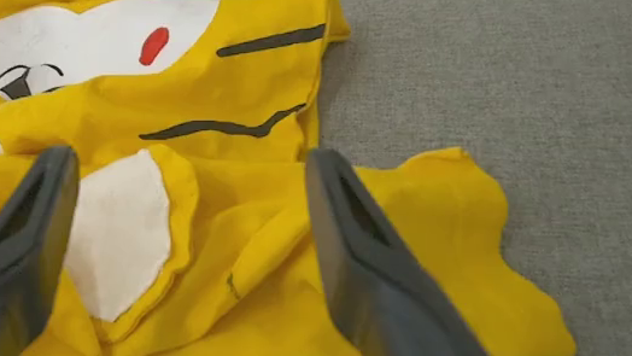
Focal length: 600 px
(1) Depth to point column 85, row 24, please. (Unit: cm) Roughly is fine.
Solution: 30 cm
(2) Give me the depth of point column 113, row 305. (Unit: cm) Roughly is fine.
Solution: 20 cm
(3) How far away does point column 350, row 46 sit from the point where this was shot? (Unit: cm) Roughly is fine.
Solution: 30 cm
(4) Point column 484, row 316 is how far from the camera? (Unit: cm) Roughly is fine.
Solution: 19 cm
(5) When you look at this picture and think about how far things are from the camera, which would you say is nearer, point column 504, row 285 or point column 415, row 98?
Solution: Point column 504, row 285
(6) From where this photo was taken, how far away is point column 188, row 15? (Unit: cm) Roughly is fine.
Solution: 28 cm
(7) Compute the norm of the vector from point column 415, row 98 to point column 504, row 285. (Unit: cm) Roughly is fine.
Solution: 10 cm
